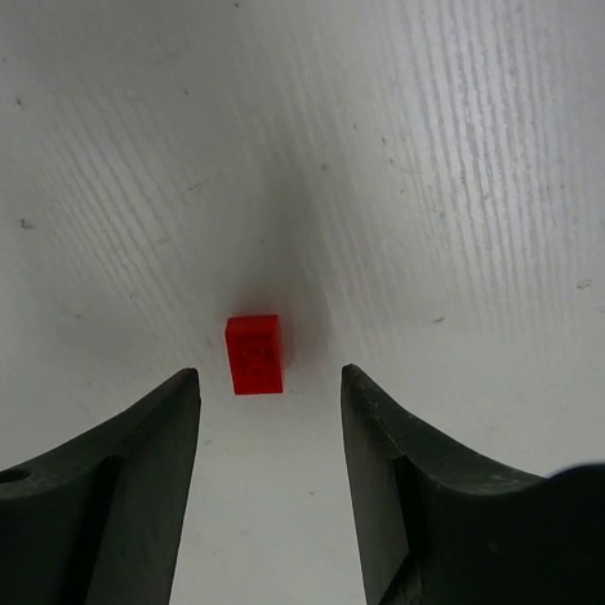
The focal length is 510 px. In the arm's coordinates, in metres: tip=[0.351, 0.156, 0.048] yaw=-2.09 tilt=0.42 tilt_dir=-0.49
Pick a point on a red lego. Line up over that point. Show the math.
Red lego: pixel (252, 336)
Going straight down, the gripper lands at: (271, 361)
Gap right in the image: about -0.006 m
Gap up in the image: about 0.008 m
Image right, in the arm's axes = (cos(yaw), sin(yaw)) = (cos(-2.09), sin(-2.09)) = (-0.496, -0.868)
Image up, in the arm's axes = (-sin(yaw), cos(yaw)) = (0.868, -0.496)
Move = gap right * image right + gap up * image up = -0.006 * (-0.496, -0.868) + 0.008 * (0.868, -0.496) = (0.010, 0.001) m
Target = tip + move = (0.351, 0.156) + (0.010, 0.001) = (0.361, 0.157) m
Distance to move = sqrt(0.010^2 + 0.001^2) = 0.010 m
Lined up already (within 0.02 m)? 0.010 < 0.02, so yes
